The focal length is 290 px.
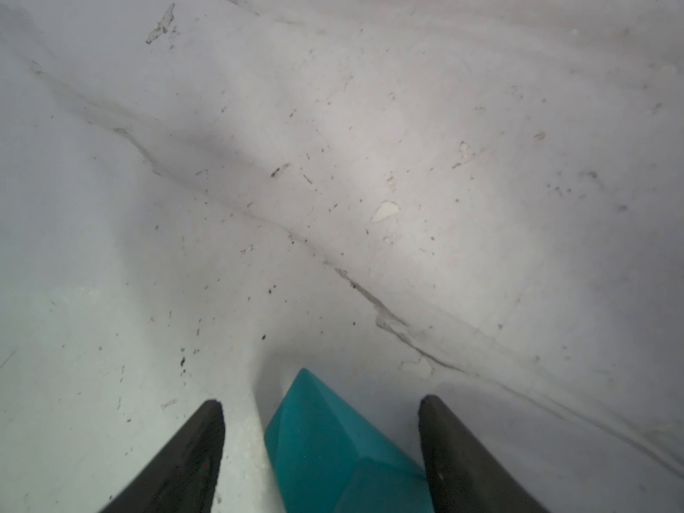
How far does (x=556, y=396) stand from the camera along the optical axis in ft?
0.320

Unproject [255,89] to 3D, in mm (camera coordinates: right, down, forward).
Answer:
(-44, -80, 141)

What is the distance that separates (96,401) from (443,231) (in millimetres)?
166

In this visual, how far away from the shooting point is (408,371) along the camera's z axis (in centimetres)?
10.5

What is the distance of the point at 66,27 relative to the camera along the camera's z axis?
0.182m

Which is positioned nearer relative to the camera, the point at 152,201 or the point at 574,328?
the point at 574,328

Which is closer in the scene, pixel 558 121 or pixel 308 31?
pixel 558 121

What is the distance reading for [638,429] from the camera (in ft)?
0.306

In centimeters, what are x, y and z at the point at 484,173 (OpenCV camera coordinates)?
(5.3, -2.9, 11.4)

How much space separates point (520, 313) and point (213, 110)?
16.0 cm

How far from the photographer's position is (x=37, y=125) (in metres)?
0.168

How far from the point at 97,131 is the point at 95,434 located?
5.98 inches

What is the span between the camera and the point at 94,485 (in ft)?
0.385

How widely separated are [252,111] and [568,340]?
0.154 meters

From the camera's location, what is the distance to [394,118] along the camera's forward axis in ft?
0.407

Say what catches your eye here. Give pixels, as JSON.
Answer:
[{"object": "block", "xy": [325, 443]}]

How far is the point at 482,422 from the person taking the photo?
0.099m
